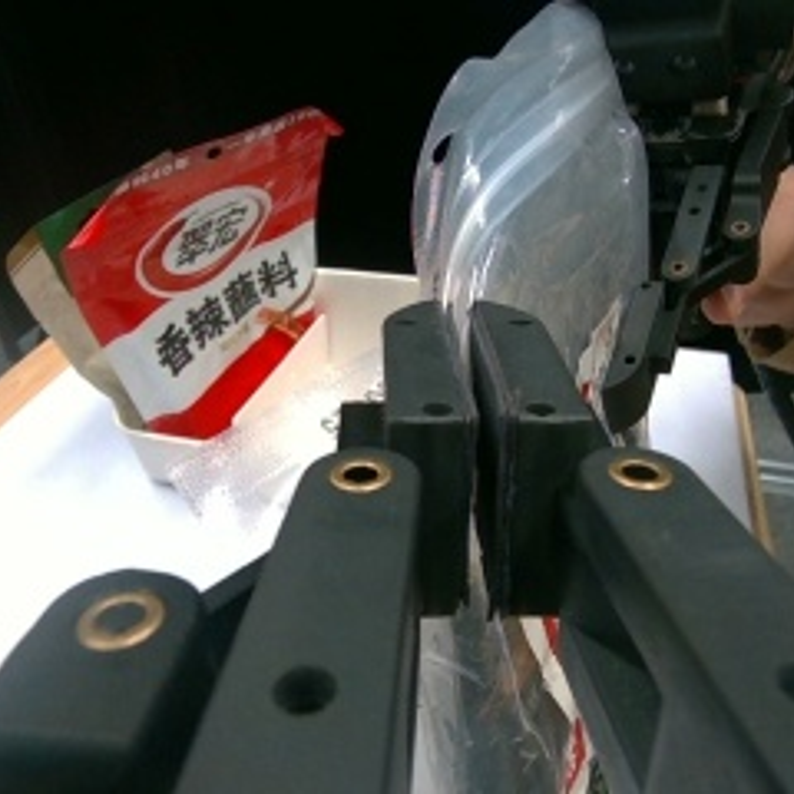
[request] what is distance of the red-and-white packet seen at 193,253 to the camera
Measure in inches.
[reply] 15.3
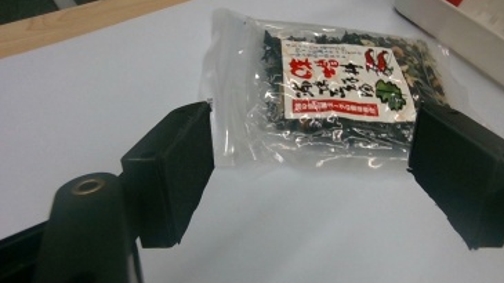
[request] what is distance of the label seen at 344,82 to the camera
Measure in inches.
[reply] 11.0
